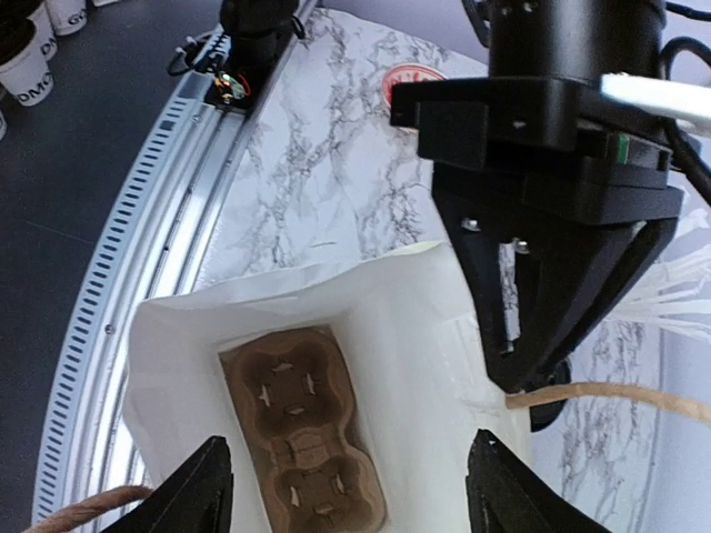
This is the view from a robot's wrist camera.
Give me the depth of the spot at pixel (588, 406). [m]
0.427m.
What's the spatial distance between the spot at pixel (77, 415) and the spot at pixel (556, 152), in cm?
44.4cm.
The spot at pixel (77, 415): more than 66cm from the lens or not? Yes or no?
No.
